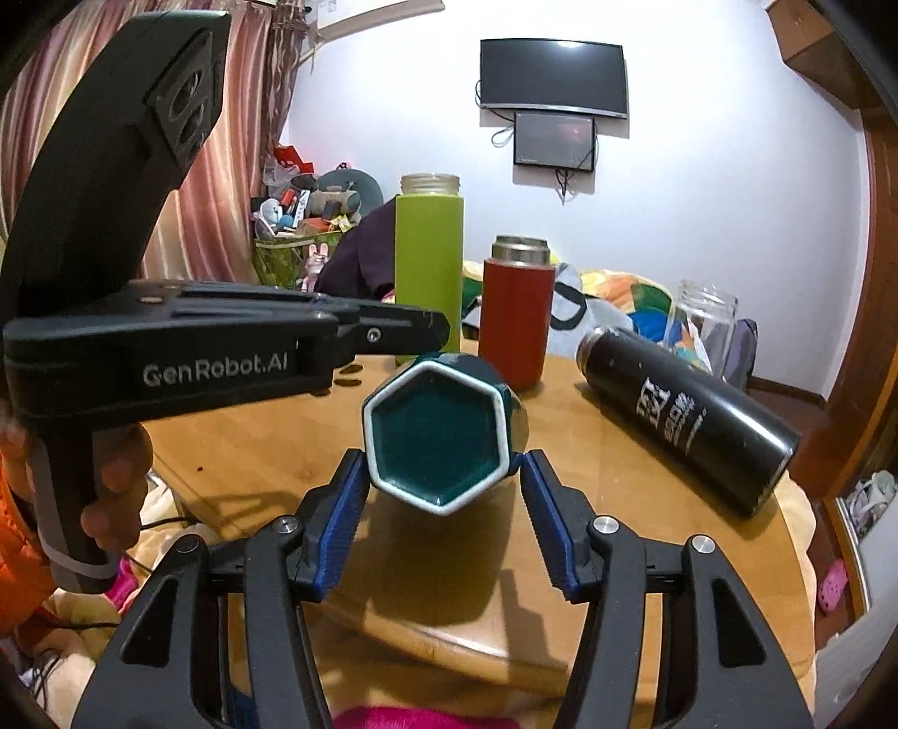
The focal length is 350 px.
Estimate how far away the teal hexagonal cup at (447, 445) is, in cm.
10.4
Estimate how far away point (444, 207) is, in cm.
26.8
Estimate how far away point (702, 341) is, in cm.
22.7
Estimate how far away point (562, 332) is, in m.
0.53
